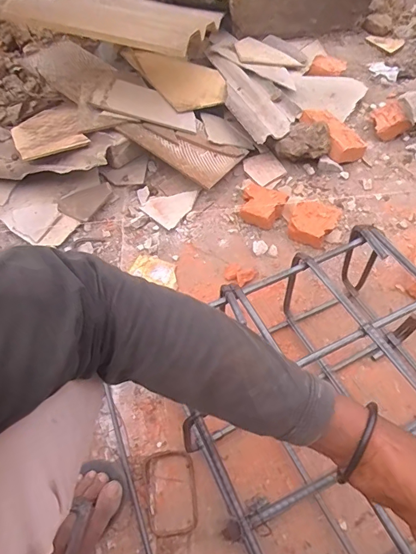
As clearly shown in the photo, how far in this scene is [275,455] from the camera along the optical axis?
642 millimetres

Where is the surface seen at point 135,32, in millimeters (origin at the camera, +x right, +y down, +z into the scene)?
(-161, -544, 858)

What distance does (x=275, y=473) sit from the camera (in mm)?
633

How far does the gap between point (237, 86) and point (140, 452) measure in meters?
0.865

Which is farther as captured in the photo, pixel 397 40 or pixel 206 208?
pixel 397 40

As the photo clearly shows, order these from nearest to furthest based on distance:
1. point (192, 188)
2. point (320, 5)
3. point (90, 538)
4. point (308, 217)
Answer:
point (90, 538) → point (308, 217) → point (192, 188) → point (320, 5)

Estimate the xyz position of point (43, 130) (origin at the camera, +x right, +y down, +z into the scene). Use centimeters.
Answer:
(-37.8, -33.8, 89.7)

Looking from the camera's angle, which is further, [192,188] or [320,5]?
[320,5]

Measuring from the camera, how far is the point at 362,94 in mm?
1034

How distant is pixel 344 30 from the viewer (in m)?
1.182

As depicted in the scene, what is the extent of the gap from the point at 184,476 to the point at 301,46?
1.166 meters

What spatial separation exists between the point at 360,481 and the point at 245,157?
29.53 inches

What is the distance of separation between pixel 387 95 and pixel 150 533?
3.670 feet

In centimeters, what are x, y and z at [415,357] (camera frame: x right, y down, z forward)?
(34.4, 13.2, 70.8)

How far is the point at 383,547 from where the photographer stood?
58.0 cm

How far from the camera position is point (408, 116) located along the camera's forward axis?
35.84 inches

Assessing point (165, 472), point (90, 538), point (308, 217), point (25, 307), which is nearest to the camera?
point (25, 307)

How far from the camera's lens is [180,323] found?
308 millimetres

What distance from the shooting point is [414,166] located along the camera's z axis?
3.047 feet

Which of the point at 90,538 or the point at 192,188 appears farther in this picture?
the point at 192,188

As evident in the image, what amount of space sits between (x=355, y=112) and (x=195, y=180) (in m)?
0.473

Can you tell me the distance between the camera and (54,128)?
2.933 feet

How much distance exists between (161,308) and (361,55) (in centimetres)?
116.6
